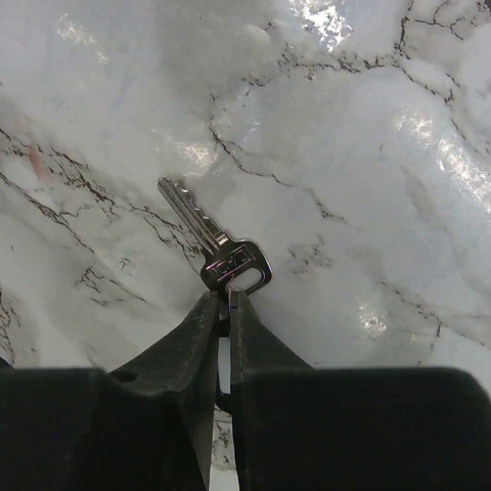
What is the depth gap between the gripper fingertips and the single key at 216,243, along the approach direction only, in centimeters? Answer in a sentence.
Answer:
In the pointing direction, the distance still to close between the jaws and the single key at 216,243 is 1.4 cm.
